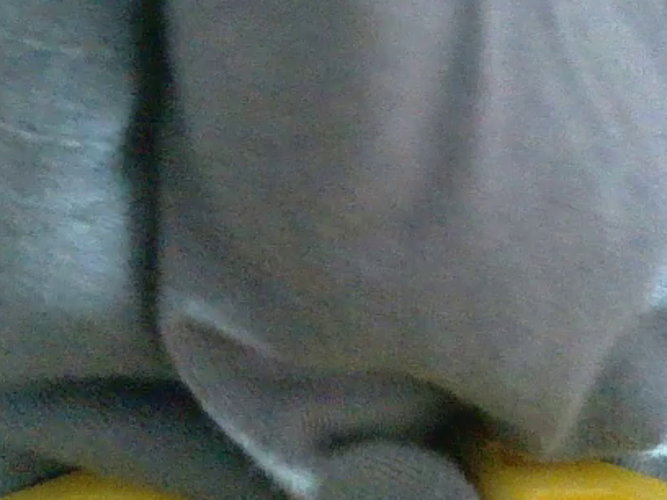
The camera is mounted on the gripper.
Estimate the camera's range to the spot at (535, 448). Answer: 7.3 cm
Estimate the camera's range to the spot at (262, 250). Answer: 6.3 cm
Estimate the camera's range to the spot at (272, 278). Answer: 6.3 cm
Estimate the camera's range to the spot at (40, 7). Answer: 5.9 cm
Estimate the camera's range to the spot at (196, 54). Answer: 6.0 cm
Estimate the camera's range to the spot at (532, 211). Answer: 6.7 cm
